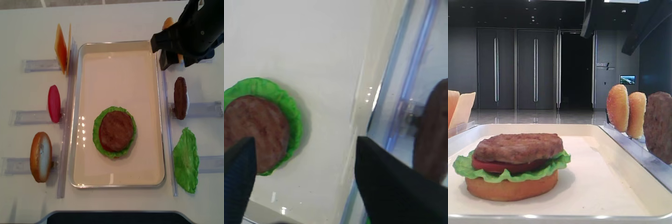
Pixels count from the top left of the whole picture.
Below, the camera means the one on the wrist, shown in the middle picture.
For alignment with the patty at (253, 130), the direction of travel is left.
Along where the gripper points, the separation between its tips and the patty at (253, 130) is 0.126 metres.
